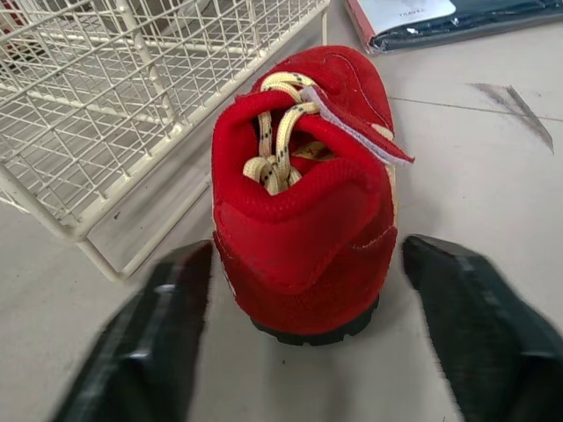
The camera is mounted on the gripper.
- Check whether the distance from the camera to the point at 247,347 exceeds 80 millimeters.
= yep
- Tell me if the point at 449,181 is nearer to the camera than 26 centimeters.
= yep
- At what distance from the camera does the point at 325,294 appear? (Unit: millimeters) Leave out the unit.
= 89
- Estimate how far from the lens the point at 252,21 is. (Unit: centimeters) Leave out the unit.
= 17.8
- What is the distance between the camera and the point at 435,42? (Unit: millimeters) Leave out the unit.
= 237
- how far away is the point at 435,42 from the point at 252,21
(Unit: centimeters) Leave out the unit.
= 13.8
